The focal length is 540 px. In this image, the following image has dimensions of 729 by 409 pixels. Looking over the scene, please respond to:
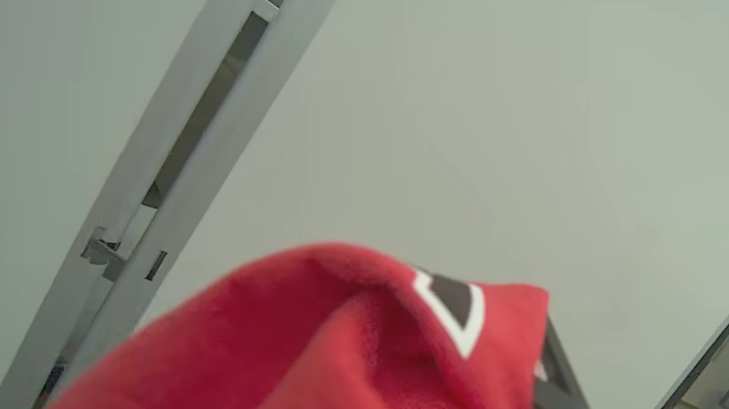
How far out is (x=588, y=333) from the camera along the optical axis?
85.7cm

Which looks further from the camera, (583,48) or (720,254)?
(720,254)

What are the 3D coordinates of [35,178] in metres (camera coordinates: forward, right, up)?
(0.546, -0.283, 0.020)

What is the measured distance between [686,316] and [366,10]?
2.696 ft

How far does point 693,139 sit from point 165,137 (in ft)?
2.317

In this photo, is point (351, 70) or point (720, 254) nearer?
point (351, 70)

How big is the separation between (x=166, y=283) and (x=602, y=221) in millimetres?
581

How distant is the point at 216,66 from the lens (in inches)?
21.83

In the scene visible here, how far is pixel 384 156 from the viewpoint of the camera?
0.626 m

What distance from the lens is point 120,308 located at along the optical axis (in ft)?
2.022

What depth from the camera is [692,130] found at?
0.753 m

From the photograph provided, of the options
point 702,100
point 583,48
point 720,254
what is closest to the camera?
point 583,48

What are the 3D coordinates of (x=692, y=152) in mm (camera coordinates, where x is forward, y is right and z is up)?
(772, 504, 87)

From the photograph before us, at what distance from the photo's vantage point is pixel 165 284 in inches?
24.35

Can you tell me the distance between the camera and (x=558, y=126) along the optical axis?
678mm

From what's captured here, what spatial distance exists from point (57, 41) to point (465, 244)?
45.9 cm

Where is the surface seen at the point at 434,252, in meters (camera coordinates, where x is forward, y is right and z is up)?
(0.695, 0.089, -0.061)

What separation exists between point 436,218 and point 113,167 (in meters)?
0.338

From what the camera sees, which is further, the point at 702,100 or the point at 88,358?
the point at 702,100

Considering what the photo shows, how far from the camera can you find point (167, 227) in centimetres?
59.9

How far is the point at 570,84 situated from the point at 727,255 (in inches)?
21.57

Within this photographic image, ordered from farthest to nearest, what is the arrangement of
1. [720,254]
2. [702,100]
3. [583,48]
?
1. [720,254]
2. [702,100]
3. [583,48]

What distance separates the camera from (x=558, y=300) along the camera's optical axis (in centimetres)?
79.8
